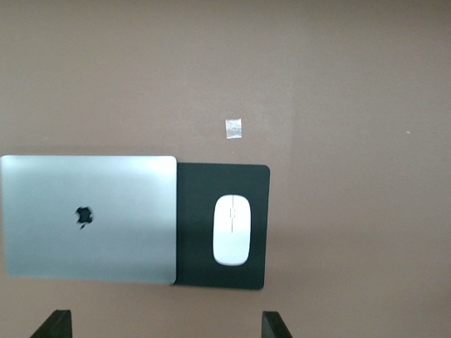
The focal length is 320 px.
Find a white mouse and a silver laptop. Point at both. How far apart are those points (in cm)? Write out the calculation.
White mouse: at (232, 222), depth ≈ 52.4 cm
Silver laptop: at (86, 217), depth ≈ 53.8 cm
Gap in the image plane ≈ 24.1 cm
Depth gap = 53.8 − 52.4 = 1.4 cm
Distance = √(gap in the image plane² + depth gap²) = √(24.1² + 1.4²) = 24.1 cm
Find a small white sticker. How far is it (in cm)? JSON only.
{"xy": [233, 126], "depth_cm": 50.9}
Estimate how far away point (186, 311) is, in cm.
54.7
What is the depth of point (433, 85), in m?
0.475
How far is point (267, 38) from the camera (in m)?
0.491
